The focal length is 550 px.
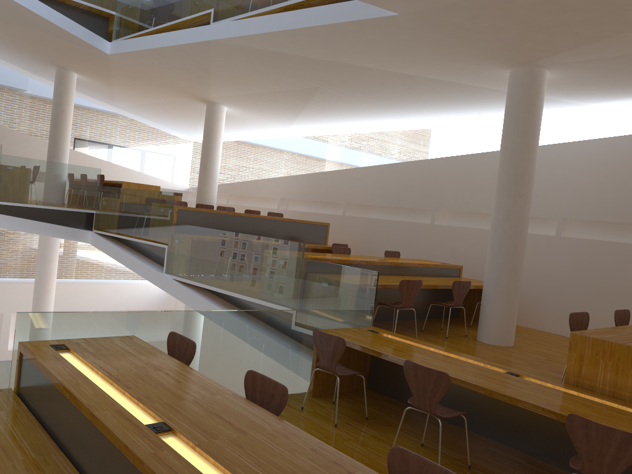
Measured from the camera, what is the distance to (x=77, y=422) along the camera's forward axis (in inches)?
104

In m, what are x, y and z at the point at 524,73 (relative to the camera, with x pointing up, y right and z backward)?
(1.89, 2.41, -6.33)

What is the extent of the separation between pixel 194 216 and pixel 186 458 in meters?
6.49

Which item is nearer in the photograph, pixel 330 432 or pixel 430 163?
pixel 330 432

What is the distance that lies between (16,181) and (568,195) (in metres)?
8.61

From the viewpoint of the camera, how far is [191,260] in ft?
25.3

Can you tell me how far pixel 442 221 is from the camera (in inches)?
376

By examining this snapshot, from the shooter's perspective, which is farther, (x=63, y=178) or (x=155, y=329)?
(x=63, y=178)

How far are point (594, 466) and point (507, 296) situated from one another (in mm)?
3586

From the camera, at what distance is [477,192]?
348 inches

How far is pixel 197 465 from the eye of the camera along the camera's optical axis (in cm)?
213

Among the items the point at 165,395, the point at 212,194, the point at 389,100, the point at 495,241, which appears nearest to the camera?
the point at 165,395

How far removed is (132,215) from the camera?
29.4 ft

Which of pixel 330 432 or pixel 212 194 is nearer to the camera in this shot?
pixel 330 432

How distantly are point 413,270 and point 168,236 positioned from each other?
11.9ft

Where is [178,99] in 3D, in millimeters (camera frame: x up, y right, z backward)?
(3028, -3028, -12068)

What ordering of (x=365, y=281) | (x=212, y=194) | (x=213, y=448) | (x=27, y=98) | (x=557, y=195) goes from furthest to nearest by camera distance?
(x=27, y=98)
(x=212, y=194)
(x=557, y=195)
(x=365, y=281)
(x=213, y=448)

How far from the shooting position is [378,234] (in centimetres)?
1036

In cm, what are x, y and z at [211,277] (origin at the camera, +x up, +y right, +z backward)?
(-54, -141, -737)

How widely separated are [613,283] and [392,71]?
411 centimetres

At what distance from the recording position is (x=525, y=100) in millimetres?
6313

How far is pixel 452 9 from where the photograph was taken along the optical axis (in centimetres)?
506

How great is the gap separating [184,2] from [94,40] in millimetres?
2374
